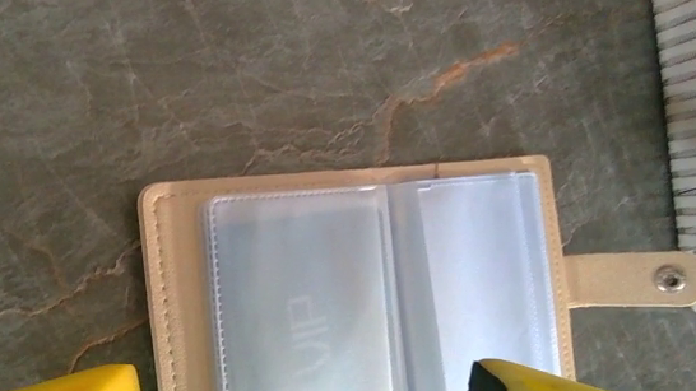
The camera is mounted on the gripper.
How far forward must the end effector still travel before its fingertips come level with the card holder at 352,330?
Something like 4.2cm.
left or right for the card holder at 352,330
Looks like right.
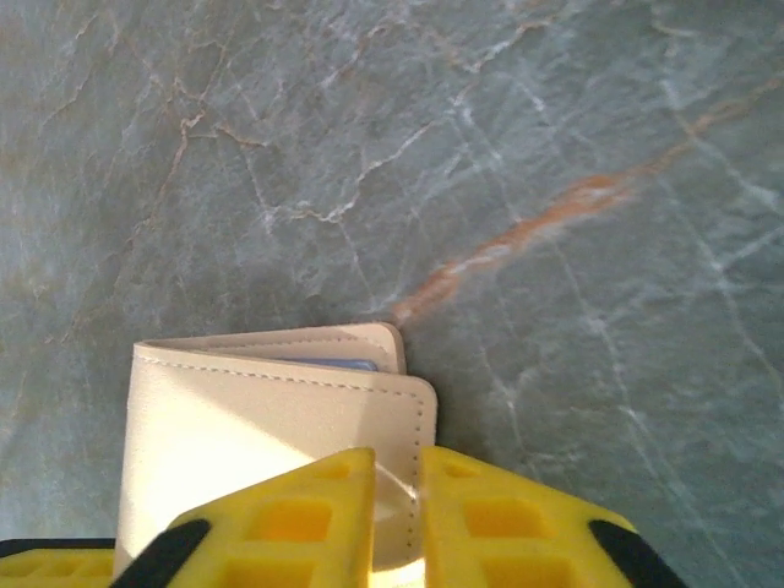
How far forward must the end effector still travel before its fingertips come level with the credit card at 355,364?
Something like 1.9cm.
